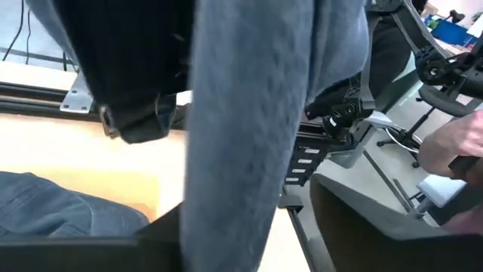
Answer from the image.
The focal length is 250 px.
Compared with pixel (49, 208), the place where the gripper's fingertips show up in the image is higher.
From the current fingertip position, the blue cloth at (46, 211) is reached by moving 24 cm left, 12 cm down and 14 cm forward.
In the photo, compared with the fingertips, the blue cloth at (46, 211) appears lower.
